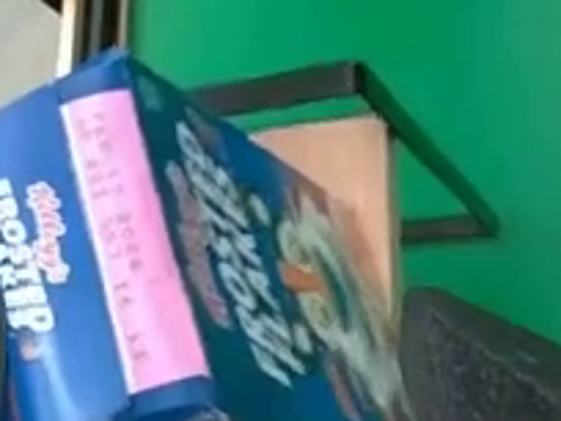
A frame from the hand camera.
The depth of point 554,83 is 0.407 metres.
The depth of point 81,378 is 0.142 metres.
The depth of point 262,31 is 0.472 metres.
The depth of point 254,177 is 0.198 metres.
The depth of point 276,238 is 0.197 metres.
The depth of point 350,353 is 0.215 metres.
